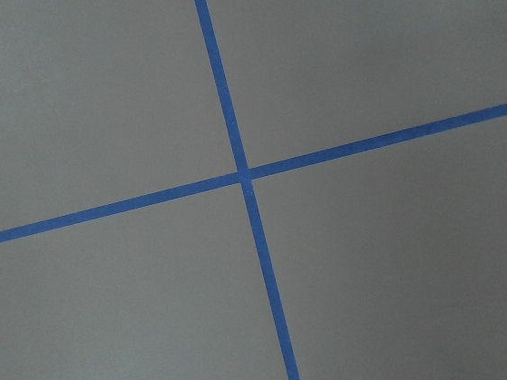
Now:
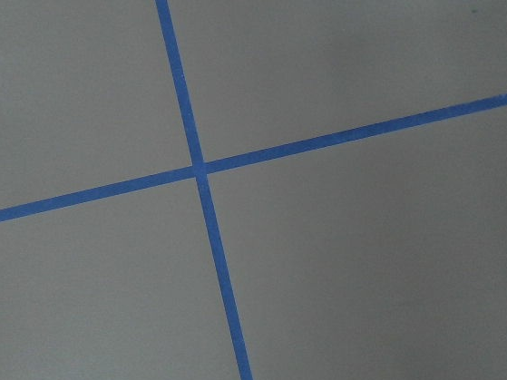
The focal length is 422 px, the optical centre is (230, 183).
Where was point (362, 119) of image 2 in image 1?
[403, 122]
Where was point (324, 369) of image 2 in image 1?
[370, 368]
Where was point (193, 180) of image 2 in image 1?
[238, 185]
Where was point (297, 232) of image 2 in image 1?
[340, 234]
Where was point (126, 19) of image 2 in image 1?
[172, 34]
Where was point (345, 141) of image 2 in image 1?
[386, 144]
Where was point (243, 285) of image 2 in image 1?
[288, 286]
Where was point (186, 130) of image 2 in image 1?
[230, 137]
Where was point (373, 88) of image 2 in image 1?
[414, 91]
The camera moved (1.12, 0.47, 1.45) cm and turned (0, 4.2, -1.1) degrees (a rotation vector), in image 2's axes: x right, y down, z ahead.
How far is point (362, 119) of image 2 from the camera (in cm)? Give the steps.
Match in image 1: (403, 122)
Lens distortion: small
Corrected for the turn = (403, 122) rotated by (0, -4.2, 1.1) degrees = (369, 127)
Disparity in y = 127 − 119 = 8 px, too small to triangulate
Estimated depth ≈ 35.8 cm
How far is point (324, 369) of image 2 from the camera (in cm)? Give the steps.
Match in image 1: (370, 368)
Lens distortion: small
Corrected for the turn = (370, 368) rotated by (0, -4.2, 1.1) degrees = (333, 366)
Disparity in x = 333 − 324 = 9 px, too small to triangulate
Estimated depth ≈ 36.4 cm
